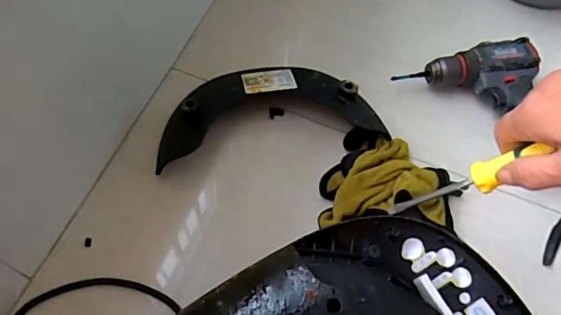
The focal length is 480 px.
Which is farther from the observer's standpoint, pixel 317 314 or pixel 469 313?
pixel 469 313

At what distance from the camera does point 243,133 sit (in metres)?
0.604

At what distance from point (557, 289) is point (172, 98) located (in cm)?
51.0

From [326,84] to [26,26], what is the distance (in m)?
0.508

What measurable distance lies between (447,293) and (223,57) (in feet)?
1.370

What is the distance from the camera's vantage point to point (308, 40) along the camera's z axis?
714 mm

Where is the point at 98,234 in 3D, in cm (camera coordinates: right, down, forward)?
(-20.1, 8.5, 53.2)

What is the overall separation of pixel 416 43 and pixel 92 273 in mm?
549

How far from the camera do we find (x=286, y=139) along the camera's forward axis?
24.47 inches

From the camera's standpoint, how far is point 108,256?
527 millimetres

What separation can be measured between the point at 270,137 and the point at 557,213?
36.5 centimetres

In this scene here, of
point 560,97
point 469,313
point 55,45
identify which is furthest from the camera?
point 55,45

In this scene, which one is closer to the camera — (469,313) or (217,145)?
(469,313)

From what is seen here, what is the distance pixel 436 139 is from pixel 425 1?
25.5cm

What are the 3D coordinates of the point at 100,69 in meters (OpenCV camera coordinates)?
(-0.328, -0.161, 0.873)

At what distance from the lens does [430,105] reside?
648 mm

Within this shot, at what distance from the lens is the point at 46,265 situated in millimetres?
513

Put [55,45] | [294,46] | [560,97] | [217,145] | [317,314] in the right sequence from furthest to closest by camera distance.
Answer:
[55,45] → [294,46] → [217,145] → [317,314] → [560,97]

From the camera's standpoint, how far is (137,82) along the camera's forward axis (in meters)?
0.923

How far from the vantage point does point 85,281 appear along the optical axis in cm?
51.5

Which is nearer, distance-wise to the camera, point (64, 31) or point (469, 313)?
point (469, 313)

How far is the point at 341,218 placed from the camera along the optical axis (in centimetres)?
53.4

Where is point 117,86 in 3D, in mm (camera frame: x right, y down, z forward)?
(-304, -133, 896)
